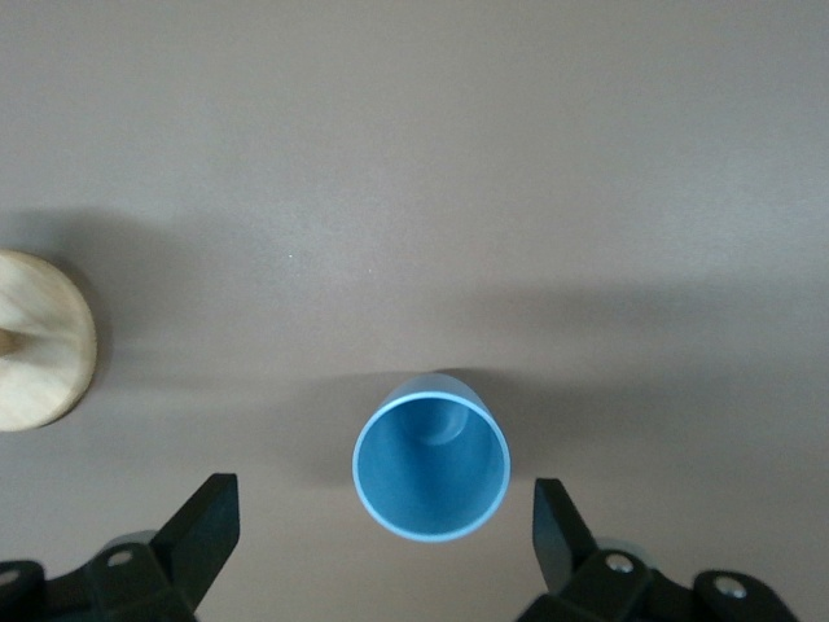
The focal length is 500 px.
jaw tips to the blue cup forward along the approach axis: 6.3 inches
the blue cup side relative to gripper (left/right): right
